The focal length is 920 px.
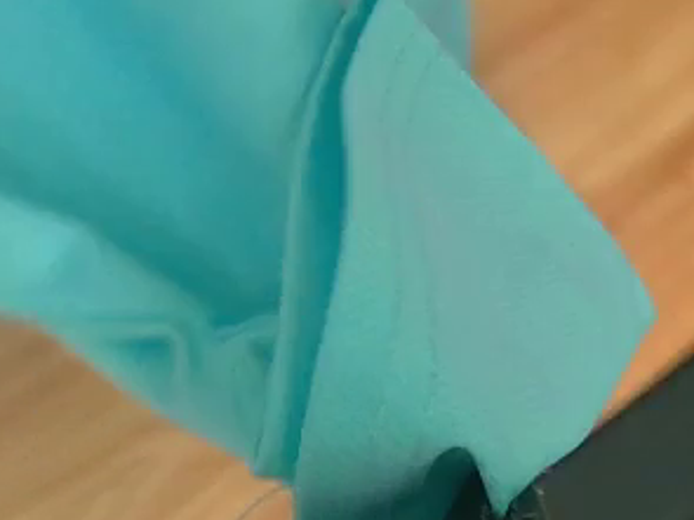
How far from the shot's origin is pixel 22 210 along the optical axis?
24.8 centimetres

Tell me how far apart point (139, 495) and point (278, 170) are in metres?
0.10

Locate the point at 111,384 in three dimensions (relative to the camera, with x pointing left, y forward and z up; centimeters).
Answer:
(6.6, 27.3, -3.6)

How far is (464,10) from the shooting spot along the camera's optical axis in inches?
11.08

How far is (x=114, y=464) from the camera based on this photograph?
0.903 feet

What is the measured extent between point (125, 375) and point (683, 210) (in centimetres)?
18.9

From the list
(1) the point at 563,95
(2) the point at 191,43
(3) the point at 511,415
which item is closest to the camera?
(3) the point at 511,415

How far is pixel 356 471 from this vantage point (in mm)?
127

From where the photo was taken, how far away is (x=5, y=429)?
0.27m

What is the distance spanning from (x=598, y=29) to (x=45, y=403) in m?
0.20

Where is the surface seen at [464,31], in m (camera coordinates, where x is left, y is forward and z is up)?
(-0.036, 0.282, 0.068)

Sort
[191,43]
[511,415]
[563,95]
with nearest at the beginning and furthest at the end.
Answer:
1. [511,415]
2. [191,43]
3. [563,95]

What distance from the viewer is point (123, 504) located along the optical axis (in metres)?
0.28

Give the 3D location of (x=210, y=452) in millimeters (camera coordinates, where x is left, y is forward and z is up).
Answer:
(40, 281, -58)

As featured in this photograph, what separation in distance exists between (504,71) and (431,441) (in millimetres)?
187

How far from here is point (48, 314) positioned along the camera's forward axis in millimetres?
251

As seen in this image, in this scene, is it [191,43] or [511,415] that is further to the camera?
[191,43]

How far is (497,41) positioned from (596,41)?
0.112 feet

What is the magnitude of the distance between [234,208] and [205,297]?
0.03 metres

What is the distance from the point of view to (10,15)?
0.25 metres

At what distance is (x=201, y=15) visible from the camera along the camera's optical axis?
251 mm

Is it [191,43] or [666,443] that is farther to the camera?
[666,443]
